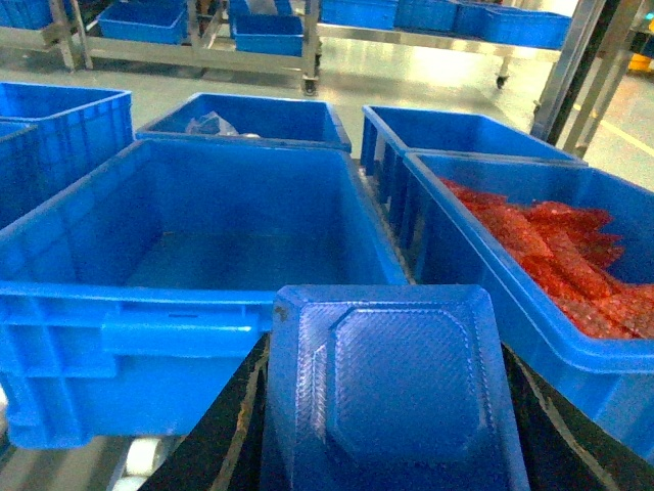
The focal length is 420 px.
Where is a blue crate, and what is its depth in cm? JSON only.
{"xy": [369, 362], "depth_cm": 7.1}
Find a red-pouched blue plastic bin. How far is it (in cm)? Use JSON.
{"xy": [83, 125], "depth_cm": 80.1}
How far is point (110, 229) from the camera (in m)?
0.50
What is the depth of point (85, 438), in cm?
33.2
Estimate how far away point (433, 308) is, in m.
0.08
